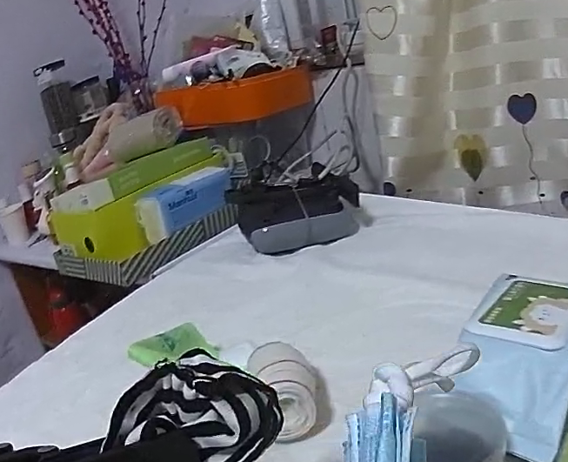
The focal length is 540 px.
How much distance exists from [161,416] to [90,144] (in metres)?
1.099

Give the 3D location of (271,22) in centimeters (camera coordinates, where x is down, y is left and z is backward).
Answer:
(-41.7, 3.6, -101.0)

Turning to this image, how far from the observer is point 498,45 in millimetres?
703

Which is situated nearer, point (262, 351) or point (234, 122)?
point (262, 351)

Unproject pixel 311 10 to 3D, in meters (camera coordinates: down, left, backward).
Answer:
(-0.447, -0.040, -1.013)

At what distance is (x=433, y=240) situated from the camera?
595 mm

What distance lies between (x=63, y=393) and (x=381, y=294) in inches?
12.59

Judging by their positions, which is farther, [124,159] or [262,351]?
[124,159]

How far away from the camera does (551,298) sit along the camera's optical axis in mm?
319

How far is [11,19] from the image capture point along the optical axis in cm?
112.3

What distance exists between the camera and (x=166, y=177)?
823 millimetres

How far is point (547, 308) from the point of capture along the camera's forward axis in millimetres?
304

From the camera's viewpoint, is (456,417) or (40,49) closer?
(456,417)

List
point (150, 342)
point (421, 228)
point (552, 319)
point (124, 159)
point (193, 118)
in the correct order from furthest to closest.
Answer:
point (193, 118) > point (124, 159) > point (421, 228) > point (150, 342) > point (552, 319)

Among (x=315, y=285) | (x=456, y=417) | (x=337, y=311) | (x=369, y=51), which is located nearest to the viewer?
(x=456, y=417)

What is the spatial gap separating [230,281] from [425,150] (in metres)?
0.377

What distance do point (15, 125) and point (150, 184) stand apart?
0.638m

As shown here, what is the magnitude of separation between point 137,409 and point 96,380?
32.7 cm

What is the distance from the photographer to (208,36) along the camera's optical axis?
101.8 centimetres

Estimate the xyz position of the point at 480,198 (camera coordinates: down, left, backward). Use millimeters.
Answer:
(-57, -298, -787)

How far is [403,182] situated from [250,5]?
0.518 metres

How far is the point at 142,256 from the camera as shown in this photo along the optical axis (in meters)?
0.711

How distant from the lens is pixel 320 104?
3.422 ft
